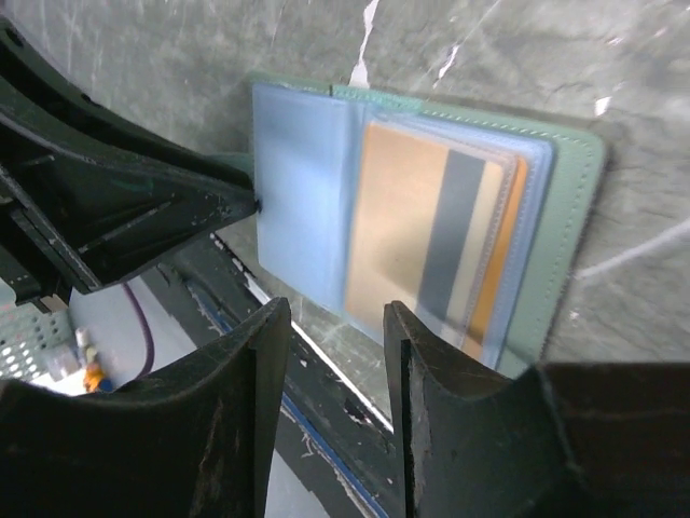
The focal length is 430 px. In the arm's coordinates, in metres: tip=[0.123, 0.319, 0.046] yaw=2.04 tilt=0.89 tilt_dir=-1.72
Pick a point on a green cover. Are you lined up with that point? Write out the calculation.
Green cover: pixel (580, 150)
Spot straight below the gripper: (394, 279)
Error right in the picture ≈ 0.055 m
Error up in the picture ≈ 0.055 m
Picture right, in the arm's axes = (cos(yaw), sin(yaw)) = (cos(2.04), sin(2.04)) = (-0.452, 0.892)
Picture up, in the arm's axes = (-sin(yaw), cos(yaw)) = (-0.892, -0.452)
Move = error right · picture right + error up · picture up = 0.055 · (-0.452, 0.892) + 0.055 · (-0.892, -0.452) = (-0.074, 0.024) m
Goal = tip + move = (0.123, 0.319) + (-0.074, 0.024) = (0.049, 0.343) m
Length of the move = √((-0.074)² + 0.024²) = 0.078 m
Lined up (within 0.02 m)? 0.078 ≥ 0.02, so no
